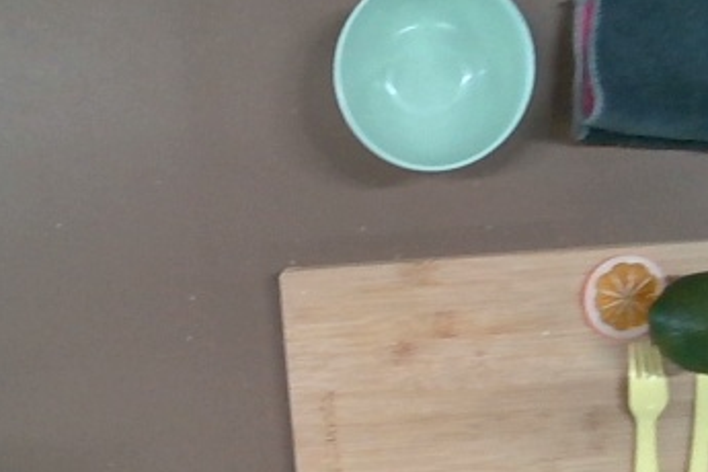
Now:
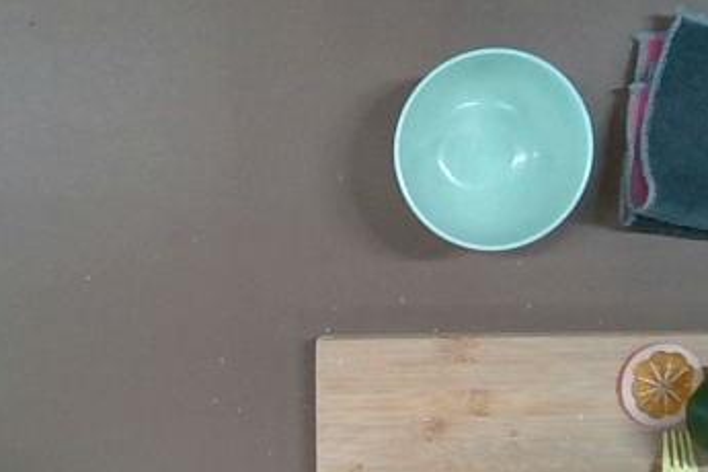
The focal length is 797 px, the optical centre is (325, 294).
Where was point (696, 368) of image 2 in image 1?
[659, 278]
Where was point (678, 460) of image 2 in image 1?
[645, 371]
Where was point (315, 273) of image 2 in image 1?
[275, 207]
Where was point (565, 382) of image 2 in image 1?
[528, 300]
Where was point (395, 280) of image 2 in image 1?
[354, 209]
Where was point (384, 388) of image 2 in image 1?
[349, 316]
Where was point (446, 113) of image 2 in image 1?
[390, 38]
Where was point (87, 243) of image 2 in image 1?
[54, 192]
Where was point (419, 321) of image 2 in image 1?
[381, 248]
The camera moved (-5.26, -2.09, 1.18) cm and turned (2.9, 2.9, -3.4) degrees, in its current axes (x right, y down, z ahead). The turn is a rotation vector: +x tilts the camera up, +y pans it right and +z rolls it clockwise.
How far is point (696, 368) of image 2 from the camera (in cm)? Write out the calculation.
Same point in image 1: (659, 278)
Lens distortion: small
Corrected for the turn = (659, 278) rotated by (-2.9, -2.9, 3.4) degrees = (612, 337)
Shift in x = 612 - 696 = -84 px
Pixels from centre = 612 - 325 = 287 px
Depth = (focal length × move right - pixels from centre × move ahead) / shift = (797 × (-5.26) - 287 × 1.18) / (-84) = (-4192.22 - 338.66) / (-84) = -4530.88 / (-84) = 53.9 cm
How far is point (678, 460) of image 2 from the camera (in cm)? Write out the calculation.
Same point in image 1: (645, 371)
Lens distortion: small
Corrected for the turn = (645, 371) rotated by (-2.9, -2.9, 3.4) degrees = (595, 428)
Shift in x = 595 - 678 = -83 px
Pixels from centre = 595 - 325 = 270 px
Depth = (focal length × move right - pixels from centre × move ahead) / shift = (797 × (-5.26) - 270 × 1.18) / (-83) = (-4192.22 - 318.6) / (-83) = -4510.82 / (-83) = 54.3 cm
